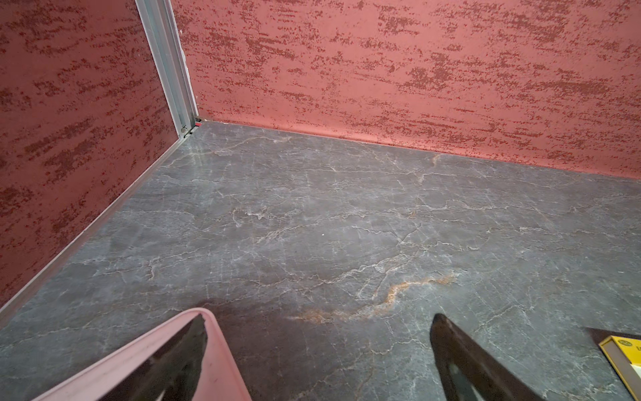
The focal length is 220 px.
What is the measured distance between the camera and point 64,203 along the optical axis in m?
0.262

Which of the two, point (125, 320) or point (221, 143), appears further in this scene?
point (221, 143)

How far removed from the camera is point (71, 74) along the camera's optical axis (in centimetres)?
25.3

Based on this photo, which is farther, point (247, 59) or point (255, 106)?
point (255, 106)

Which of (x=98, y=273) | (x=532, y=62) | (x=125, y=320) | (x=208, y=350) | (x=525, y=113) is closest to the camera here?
(x=208, y=350)

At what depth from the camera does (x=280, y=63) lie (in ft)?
1.252

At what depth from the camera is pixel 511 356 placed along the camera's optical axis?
0.187 meters

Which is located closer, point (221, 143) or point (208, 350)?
point (208, 350)

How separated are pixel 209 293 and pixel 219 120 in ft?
1.188

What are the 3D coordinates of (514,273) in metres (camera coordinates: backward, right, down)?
(-0.246, 0.216, 0.076)

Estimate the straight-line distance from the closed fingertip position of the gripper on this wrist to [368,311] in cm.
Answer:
12.4

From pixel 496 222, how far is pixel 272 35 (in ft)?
1.372

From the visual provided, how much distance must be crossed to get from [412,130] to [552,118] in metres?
0.234

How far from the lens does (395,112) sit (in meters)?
0.415

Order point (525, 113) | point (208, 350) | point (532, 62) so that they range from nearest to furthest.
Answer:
point (208, 350) → point (532, 62) → point (525, 113)

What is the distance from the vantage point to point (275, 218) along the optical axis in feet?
0.878

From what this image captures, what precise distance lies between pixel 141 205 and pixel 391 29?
407 mm

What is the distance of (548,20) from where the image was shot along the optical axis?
1.025 feet

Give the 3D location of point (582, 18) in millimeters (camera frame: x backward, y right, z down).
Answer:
(-308, 362, -232)

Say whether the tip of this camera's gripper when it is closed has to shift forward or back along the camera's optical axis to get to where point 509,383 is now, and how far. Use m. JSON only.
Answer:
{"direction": "back", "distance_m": 0.034}

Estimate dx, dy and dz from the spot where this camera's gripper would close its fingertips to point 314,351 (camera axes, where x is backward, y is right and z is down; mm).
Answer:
(-81, -3, 61)

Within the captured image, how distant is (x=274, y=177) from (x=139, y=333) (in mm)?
208

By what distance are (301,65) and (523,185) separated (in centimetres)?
41.2

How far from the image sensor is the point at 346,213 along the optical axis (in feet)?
0.935

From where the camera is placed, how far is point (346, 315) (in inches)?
7.76

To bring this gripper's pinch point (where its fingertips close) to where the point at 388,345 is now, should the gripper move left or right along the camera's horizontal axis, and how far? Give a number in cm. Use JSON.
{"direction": "right", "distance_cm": 5.8}

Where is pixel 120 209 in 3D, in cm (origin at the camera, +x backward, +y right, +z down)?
(-25.4, -22.4, 1.1)
